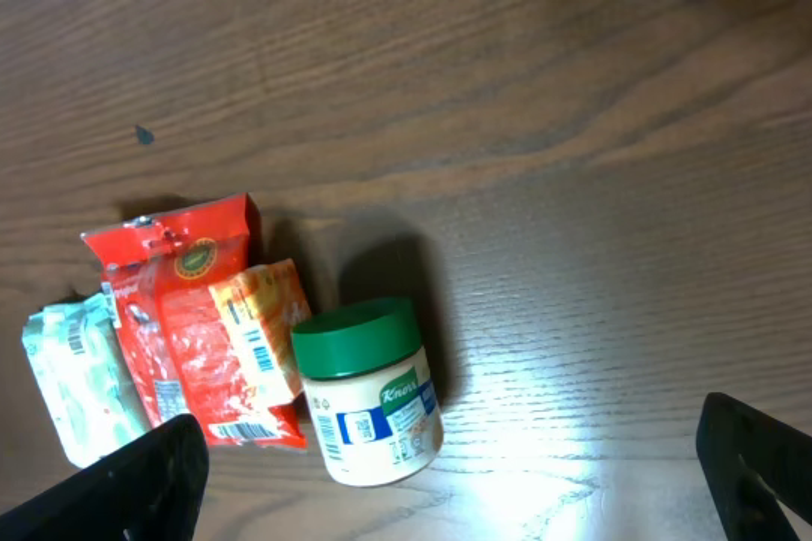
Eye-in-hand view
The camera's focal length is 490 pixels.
Euclidean distance to the pale green packet near x=74, y=374 from fingertips	358 mm
fingertip-nearest of the green-lidded jar, the red packet near x=188, y=319	the green-lidded jar
the orange packet near x=263, y=338 distance (gripper tips)	186 mm
